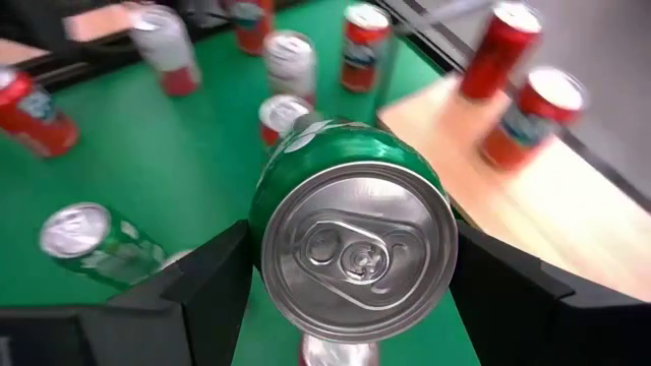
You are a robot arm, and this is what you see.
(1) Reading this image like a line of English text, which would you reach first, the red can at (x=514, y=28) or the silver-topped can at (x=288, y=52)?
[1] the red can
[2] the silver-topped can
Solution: [2]
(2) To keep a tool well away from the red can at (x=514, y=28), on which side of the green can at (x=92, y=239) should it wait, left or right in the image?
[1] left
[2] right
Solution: [1]
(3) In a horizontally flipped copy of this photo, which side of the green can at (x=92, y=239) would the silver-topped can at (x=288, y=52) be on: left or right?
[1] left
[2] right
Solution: [1]
